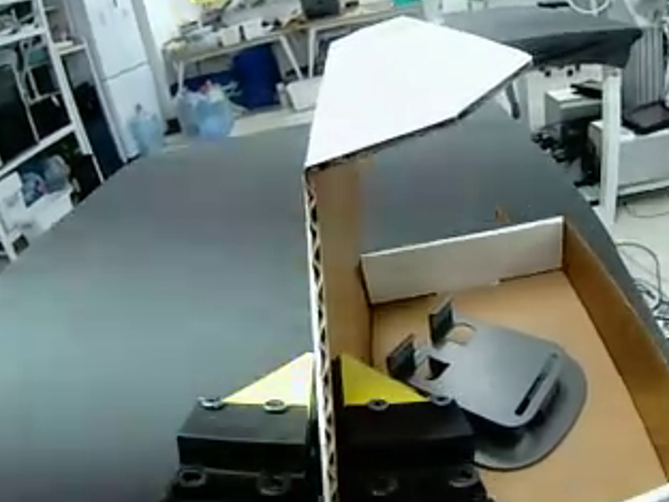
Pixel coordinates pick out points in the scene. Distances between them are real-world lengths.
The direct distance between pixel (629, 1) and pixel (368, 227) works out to 1.81 meters.
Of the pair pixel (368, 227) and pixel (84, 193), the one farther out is pixel (84, 193).
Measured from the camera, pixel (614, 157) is 1.37 meters away.
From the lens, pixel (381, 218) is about 0.40 meters away.
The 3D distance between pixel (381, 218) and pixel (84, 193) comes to 3.47 meters.
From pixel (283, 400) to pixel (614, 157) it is 1.66 meters.
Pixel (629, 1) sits 1.35 meters from the camera.
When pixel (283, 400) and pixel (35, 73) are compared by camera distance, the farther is pixel (35, 73).
